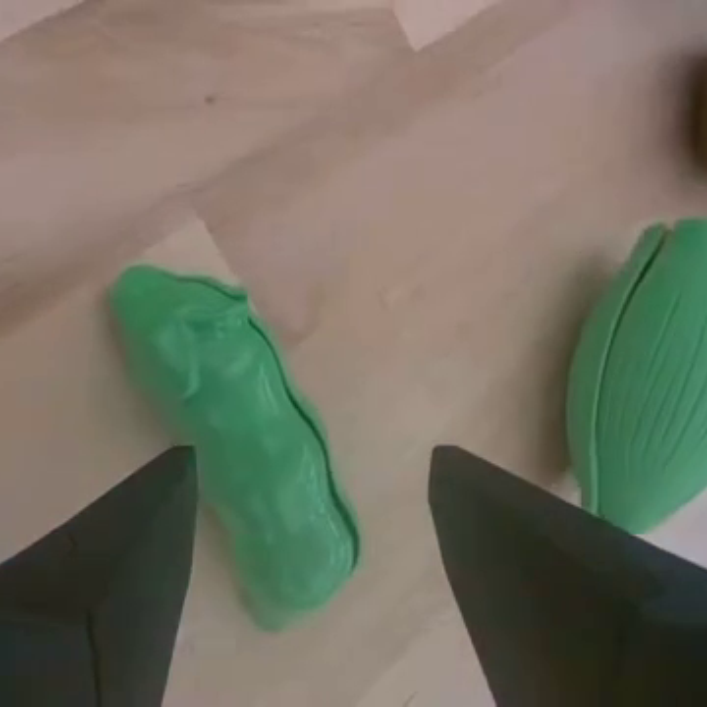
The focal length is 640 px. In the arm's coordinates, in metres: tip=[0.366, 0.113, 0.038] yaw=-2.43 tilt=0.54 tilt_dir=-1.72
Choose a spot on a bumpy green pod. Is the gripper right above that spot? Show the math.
Bumpy green pod: pixel (236, 456)
Going straight down, the gripper lands at: (254, 443)
Offset right in the image ≈ -0.004 m
Offset up in the image ≈ -0.003 m
Image right, in the arm's axes = (cos(yaw), sin(yaw)) = (cos(-2.43), sin(-2.43)) = (-0.757, -0.653)
Image up, in the arm's axes = (-sin(yaw), cos(yaw)) = (0.653, -0.757)
Move = offset right × image right + offset up × image up = -0.004 × (-0.757, -0.653) + (-0.003) × (0.653, -0.757) = (0.001, 0.005) m
Goal = tip + move = (0.366, 0.113) + (0.001, 0.005) = (0.367, 0.118) m
Length of the move = √(0.001² + 0.005²) = 0.005 m
Lined up (within 0.02 m)? 0.005 < 0.02, so yes
